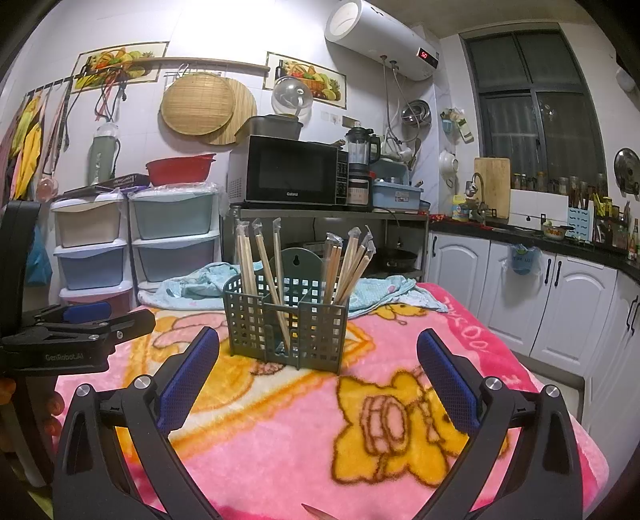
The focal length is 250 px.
**What's the distance to the point at (x=206, y=301) from the camera position? In cm, please. Digits only.**
54.2

**How far away from the viewer does the point at (x=145, y=399) sit? In cm, please. Digits only.**
5.6

**Can you tell how far the point at (x=441, y=353) is from the camera? In cm, please. Digits only.**
9.0

**camera to the point at (x=506, y=275) distance pls
In cm, please. Digits only.**
104.1

**Compute the depth of the point at (x=488, y=304) in camera coordinates. In cm, please. Digits only.**
114.5

**What's the z-distance of the point at (x=319, y=390) from the camera? In cm, please. Digits only.**
28.6

**I want to know how far the point at (x=468, y=217) is from the camera. In cm, please. Digits only.**
165.3

